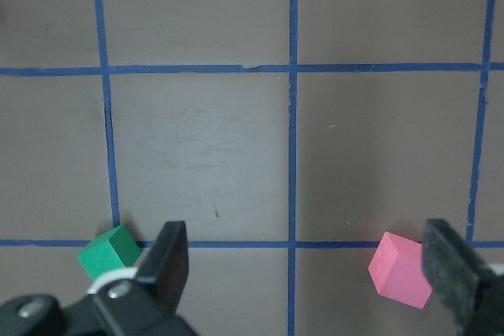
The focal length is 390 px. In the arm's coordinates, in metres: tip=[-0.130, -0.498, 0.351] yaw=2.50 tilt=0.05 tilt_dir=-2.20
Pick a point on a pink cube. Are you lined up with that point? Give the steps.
Pink cube: at (395, 269)
Spot straight below the gripper: (291, 119)
Error right in the image ≈ 0.121 m
Error up in the image ≈ -0.173 m
Image right, in the arm's axes = (cos(yaw), sin(yaw)) = (cos(2.50), sin(2.50)) = (-0.801, 0.598)
Image up, in the arm's axes = (-sin(yaw), cos(yaw)) = (-0.598, -0.801)
Move = error right * image right + error up * image up = 0.121 * (-0.801, 0.598) + (-0.173) * (-0.598, -0.801) = (0.007, 0.211) m
New position = tip + move = (-0.130, -0.498) + (0.007, 0.211) = (-0.123, -0.287) m
Length of the move = sqrt(0.007^2 + 0.211^2) = 0.211 m
Lined up (within 0.02 m)? 0.211 >= 0.02, so no
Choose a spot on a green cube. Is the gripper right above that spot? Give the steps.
Green cube: at (113, 251)
Spot straight below the gripper: (291, 119)
Error right in the image ≈ -0.220 m
Error up in the image ≈ -0.153 m
Image right, in the arm's axes = (cos(yaw), sin(yaw)) = (cos(2.50), sin(2.50)) = (-0.801, 0.598)
Image up, in the arm's axes = (-sin(yaw), cos(yaw)) = (-0.598, -0.801)
Move = error right * image right + error up * image up = -0.220 * (-0.801, 0.598) + (-0.153) * (-0.598, -0.801) = (0.268, -0.009) m
New position = tip + move = (-0.130, -0.498) + (0.268, -0.009) = (0.138, -0.507) m
Length of the move = sqrt(0.268^2 + (-0.009)^2) = 0.268 m
Lined up (within 0.02 m)? 0.268 >= 0.02, so no
